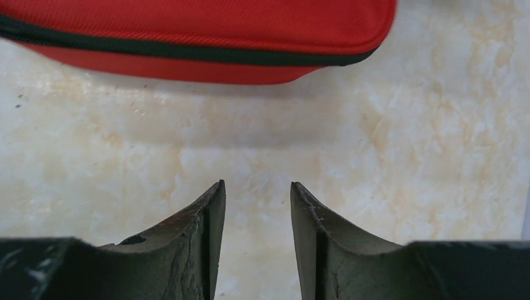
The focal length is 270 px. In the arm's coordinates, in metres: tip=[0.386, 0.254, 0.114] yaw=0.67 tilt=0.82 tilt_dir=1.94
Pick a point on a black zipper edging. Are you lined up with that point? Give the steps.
Black zipper edging: at (19, 31)
Spot straight below the gripper: (226, 164)
Error right in the image ≈ -0.109 m
Error up in the image ≈ 0.077 m
Image right, in the arm's axes = (cos(yaw), sin(yaw)) = (cos(0.67), sin(0.67)) = (0.784, 0.621)
Image up, in the arm's axes = (-sin(yaw), cos(yaw)) = (-0.621, 0.784)
Move = error right × image right + error up × image up = -0.109 × (0.784, 0.621) + 0.077 × (-0.621, 0.784) = (-0.133, -0.007) m
Target = tip + move = (0.386, 0.254) + (-0.133, -0.007) = (0.253, 0.247) m
Distance to move = √((-0.133)² + (-0.007)²) = 0.133 m
Lined up (within 0.02 m)? 0.133 ≥ 0.02, so no
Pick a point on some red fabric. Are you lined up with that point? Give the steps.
Red fabric: at (308, 26)
Spot straight below the gripper: (226, 164)
Error right in the image ≈ 0.028 m
Error up in the image ≈ 0.089 m
Image right, in the arm's axes = (cos(yaw), sin(yaw)) = (cos(0.67), sin(0.67)) = (0.784, 0.621)
Image up, in the arm's axes = (-sin(yaw), cos(yaw)) = (-0.621, 0.784)
Move = error right × image right + error up × image up = 0.028 × (0.784, 0.621) + 0.089 × (-0.621, 0.784) = (-0.033, 0.087) m
Target = tip + move = (0.386, 0.254) + (-0.033, 0.087) = (0.353, 0.341) m
Distance to move = √((-0.033)² + 0.087²) = 0.093 m
Lined up (within 0.02 m)? 0.093 ≥ 0.02, so no
